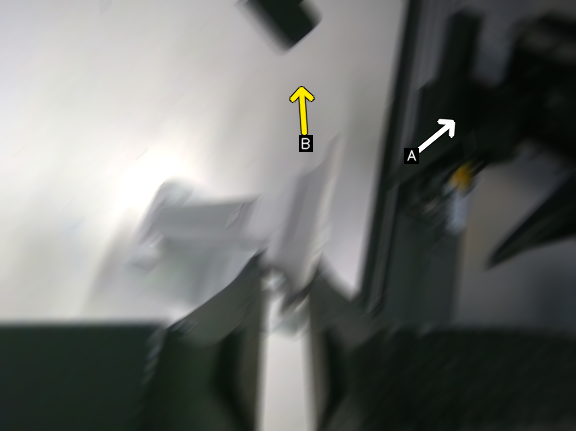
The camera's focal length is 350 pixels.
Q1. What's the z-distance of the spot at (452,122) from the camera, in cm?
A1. about 27.5 cm

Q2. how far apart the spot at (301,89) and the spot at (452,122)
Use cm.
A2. about 20.8 cm

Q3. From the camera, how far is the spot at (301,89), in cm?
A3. about 42.8 cm

